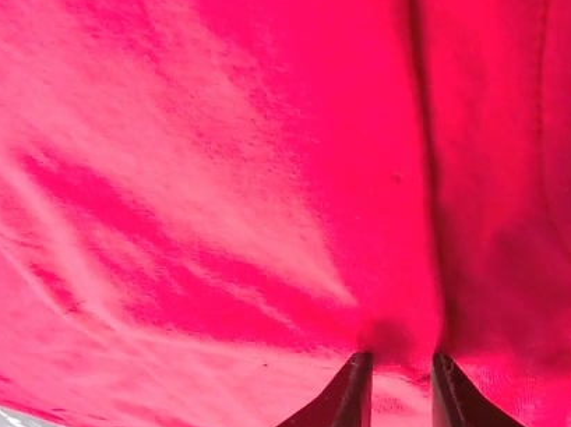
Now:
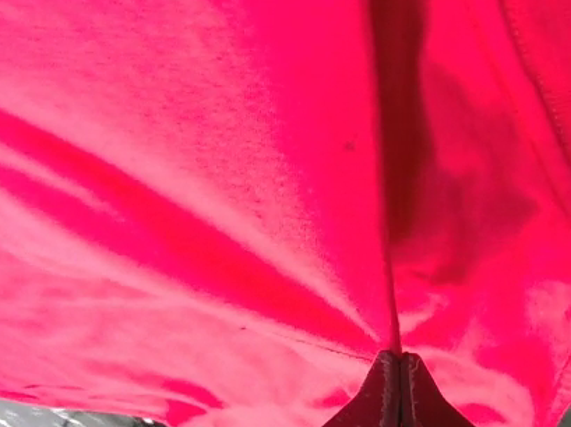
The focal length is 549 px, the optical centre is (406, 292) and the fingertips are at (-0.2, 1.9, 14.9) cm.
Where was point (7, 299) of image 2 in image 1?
[42, 341]
